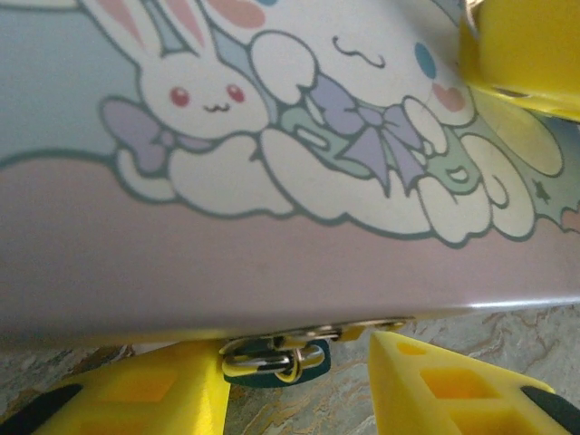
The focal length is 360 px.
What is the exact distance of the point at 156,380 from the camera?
2.75 inches

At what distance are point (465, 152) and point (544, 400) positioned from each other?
0.143 feet

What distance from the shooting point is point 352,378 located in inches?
4.78

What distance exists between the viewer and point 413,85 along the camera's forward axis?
6.1cm

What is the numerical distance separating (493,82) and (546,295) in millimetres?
39

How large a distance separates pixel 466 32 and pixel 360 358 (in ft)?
0.341

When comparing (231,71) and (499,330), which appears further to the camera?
(499,330)

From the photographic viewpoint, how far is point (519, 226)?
64 millimetres

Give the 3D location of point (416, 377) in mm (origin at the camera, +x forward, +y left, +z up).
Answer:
(66, -23, -30)

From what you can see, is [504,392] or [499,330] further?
[499,330]

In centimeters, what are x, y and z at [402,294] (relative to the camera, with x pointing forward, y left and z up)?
(4.6, -1.4, -1.0)

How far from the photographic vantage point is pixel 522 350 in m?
0.177

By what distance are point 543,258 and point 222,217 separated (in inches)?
2.33

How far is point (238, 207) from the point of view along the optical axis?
0.038 meters

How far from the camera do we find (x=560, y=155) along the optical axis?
3.12 inches

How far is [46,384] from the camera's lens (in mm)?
80

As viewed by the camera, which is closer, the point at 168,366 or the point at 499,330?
the point at 168,366
